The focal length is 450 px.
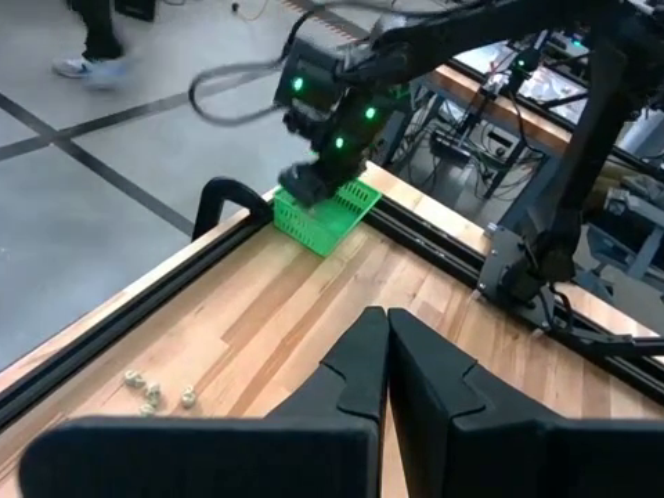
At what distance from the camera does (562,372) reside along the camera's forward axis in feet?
2.018

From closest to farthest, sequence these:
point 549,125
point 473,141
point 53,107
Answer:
point 549,125, point 53,107, point 473,141

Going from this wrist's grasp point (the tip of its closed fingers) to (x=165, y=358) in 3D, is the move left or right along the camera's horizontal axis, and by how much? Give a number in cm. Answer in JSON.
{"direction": "left", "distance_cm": 17.7}

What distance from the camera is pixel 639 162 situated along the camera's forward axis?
1558mm

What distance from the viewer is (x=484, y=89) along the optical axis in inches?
60.31

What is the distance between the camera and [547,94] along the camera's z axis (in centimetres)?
166.4

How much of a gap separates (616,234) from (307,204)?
1.846 meters

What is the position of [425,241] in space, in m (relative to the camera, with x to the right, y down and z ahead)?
(0.151, -0.012, 0.719)

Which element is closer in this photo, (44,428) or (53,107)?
(44,428)

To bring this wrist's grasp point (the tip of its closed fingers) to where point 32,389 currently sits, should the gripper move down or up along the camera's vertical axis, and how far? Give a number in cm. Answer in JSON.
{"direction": "down", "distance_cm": 9.5}

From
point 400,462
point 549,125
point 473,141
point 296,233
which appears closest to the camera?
point 400,462

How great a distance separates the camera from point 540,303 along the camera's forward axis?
2.227ft

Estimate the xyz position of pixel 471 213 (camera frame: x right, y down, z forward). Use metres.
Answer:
(0.826, -0.209, 2.626)

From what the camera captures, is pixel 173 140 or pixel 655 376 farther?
pixel 173 140

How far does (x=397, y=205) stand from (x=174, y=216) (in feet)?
4.224

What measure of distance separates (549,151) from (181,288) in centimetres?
141.7

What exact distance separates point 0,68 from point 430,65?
8.031 feet

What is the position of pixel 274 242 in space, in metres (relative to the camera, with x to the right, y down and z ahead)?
(-0.078, -0.009, 0.619)

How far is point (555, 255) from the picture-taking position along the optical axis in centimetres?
59.7

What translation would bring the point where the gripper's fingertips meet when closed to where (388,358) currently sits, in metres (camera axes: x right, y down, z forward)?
(-0.005, -0.001, -0.030)

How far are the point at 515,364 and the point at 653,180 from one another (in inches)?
54.22

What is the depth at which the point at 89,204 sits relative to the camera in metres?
1.710

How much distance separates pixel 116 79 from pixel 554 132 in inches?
85.97

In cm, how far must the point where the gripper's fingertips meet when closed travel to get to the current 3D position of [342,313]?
46.0

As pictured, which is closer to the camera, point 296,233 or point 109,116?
point 296,233

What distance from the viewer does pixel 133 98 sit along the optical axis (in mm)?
2354

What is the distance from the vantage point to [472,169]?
285.9 cm
